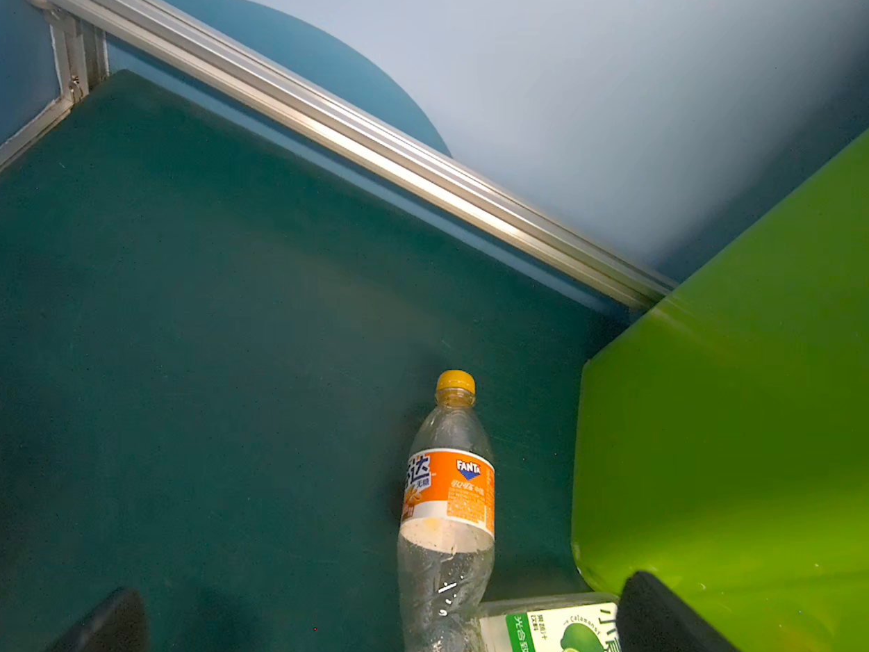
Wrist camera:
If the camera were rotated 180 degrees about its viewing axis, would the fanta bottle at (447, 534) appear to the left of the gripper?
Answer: yes
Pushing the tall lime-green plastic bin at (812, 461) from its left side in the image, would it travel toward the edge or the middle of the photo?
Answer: the edge
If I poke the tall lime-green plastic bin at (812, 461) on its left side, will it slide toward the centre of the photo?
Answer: no
